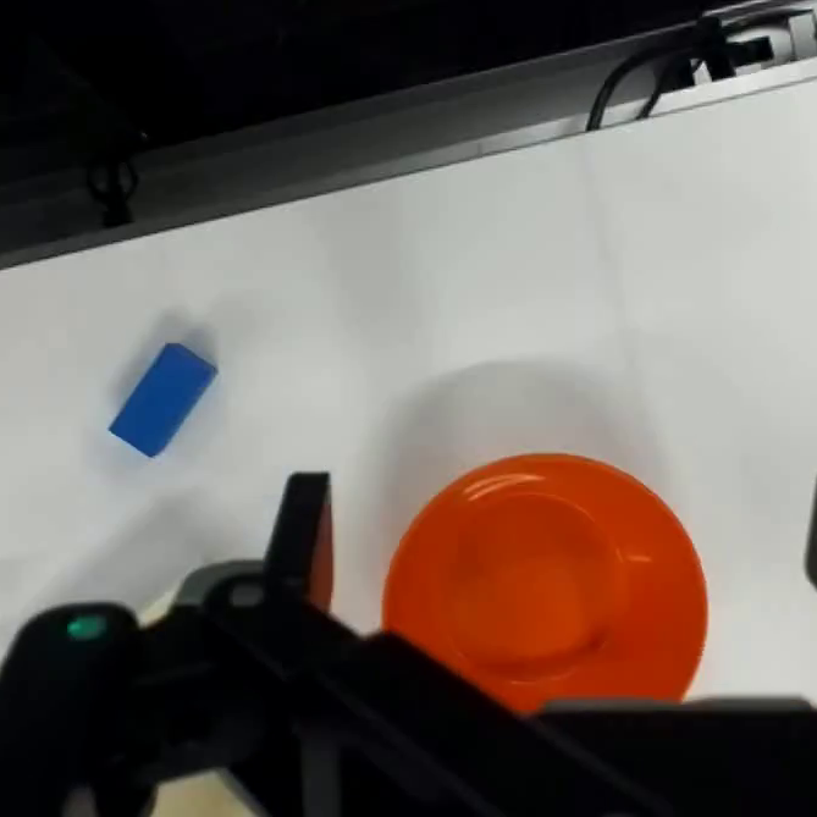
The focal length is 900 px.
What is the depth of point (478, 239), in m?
0.533
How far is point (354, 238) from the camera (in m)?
0.531
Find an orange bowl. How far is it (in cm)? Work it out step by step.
Pixel: (547, 579)
Edge pixels: (381, 596), (701, 568)
Size in pixels = sqrt((701 - 381)**2 + (596 - 568)**2) = 321 px
Physical size ~ 17.5 cm
Distance from the camera = focal length * physical size / size in pixels = 900 * 17.5 / 321 = 49.1 cm
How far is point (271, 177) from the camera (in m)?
0.820
